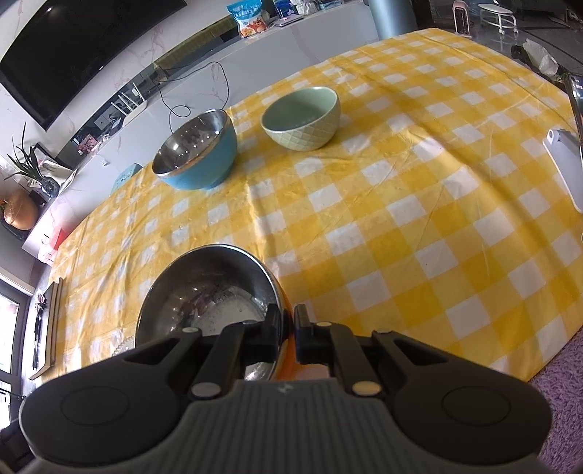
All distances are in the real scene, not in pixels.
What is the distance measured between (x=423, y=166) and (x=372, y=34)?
151.6cm

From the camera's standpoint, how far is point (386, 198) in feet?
0.794

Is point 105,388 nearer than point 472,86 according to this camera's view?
Yes

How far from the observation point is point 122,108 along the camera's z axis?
1.303 m

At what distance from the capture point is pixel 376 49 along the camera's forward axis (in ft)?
1.345

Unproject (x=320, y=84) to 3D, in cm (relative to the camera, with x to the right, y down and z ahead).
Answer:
(5.5, -26.4, 39.3)

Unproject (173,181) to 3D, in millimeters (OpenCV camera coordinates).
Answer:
(-138, -79, 309)

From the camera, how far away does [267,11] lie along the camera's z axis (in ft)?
3.815

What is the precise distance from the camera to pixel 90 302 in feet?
1.187

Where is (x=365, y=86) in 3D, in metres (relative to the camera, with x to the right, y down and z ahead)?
(0.117, -0.237, 0.348)

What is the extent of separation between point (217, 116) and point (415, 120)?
0.256 metres

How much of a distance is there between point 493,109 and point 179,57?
5.448ft

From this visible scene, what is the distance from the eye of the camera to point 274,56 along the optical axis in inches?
47.11

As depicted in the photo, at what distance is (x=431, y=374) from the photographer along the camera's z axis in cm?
5.7

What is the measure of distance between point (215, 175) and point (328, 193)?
14.5 centimetres

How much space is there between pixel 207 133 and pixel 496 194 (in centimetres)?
36.0

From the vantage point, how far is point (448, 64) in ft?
1.022

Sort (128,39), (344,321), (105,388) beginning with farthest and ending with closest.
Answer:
(128,39)
(344,321)
(105,388)

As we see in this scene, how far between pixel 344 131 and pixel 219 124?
6.54 inches

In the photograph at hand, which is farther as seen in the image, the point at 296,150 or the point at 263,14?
the point at 263,14

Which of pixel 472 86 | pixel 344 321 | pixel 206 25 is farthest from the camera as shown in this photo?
pixel 206 25

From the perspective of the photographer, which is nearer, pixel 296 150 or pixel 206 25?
pixel 296 150

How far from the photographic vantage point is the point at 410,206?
22.7 centimetres
